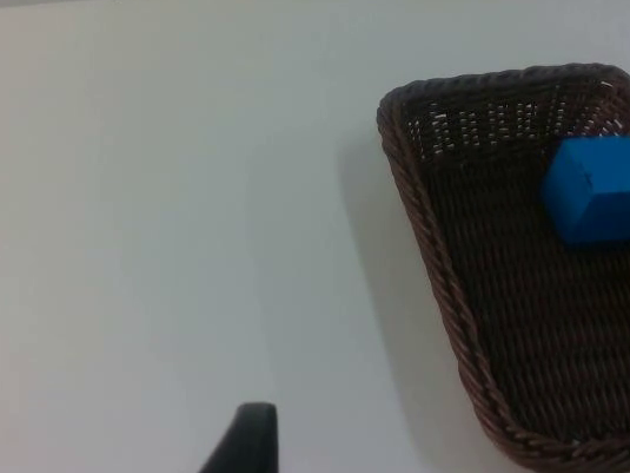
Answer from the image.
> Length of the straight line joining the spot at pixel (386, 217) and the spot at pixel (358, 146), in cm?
That's roughly 7.9 cm.
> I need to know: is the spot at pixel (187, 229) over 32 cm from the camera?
yes
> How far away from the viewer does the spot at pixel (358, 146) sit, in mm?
Its depth is about 581 mm.
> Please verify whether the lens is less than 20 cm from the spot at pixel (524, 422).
no
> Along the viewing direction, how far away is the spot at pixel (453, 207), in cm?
52.5 cm, roughly.
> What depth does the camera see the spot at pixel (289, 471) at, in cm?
About 40.4 cm.
